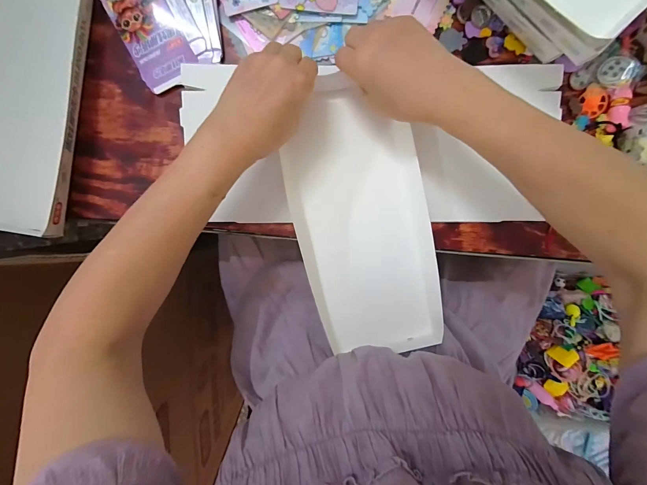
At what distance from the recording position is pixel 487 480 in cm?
18.5

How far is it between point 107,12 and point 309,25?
0.227m

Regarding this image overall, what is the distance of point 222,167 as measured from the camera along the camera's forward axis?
0.260 meters

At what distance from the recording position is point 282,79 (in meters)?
0.265

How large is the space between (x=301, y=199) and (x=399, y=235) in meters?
0.129

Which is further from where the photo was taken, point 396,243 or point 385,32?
point 396,243

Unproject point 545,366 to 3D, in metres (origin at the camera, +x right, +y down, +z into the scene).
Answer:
(0.468, 0.261, 0.631)

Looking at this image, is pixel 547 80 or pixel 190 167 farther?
pixel 547 80

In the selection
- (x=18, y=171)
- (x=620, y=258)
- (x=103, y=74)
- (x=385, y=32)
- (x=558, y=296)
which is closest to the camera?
(x=620, y=258)

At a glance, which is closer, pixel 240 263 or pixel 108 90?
pixel 108 90

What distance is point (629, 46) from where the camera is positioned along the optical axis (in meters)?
0.354

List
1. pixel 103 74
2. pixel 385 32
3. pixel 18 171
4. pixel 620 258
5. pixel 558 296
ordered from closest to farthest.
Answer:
pixel 620 258 < pixel 385 32 < pixel 103 74 < pixel 18 171 < pixel 558 296

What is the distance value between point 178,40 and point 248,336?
1.324ft

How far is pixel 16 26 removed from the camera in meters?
0.366

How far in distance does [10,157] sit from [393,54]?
1.605 ft

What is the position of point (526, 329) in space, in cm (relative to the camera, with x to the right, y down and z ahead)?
(34.2, 14.7, 50.4)

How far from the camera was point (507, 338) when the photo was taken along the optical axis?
479 millimetres

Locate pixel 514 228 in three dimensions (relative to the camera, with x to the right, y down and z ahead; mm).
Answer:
(246, -18, 385)

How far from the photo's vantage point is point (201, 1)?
34.0 cm

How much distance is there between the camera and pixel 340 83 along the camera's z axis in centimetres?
35.2

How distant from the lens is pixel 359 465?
0.208 m

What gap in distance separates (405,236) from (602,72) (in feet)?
1.003

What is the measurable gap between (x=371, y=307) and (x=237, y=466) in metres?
0.232
